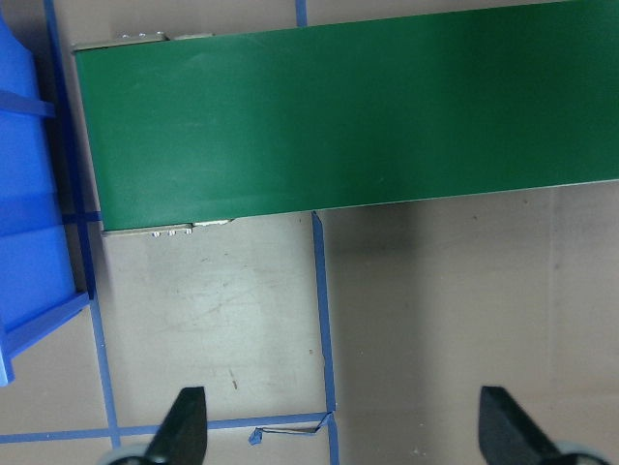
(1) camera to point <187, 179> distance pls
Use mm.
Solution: 381 millimetres
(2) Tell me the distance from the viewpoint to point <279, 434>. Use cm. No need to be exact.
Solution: 49 centimetres
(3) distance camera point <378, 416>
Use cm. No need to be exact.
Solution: 49 centimetres
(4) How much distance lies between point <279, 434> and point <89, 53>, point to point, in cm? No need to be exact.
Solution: 41 centimetres
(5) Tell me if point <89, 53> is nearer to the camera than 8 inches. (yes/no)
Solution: no
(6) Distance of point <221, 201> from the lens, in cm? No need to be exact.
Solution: 38 centimetres
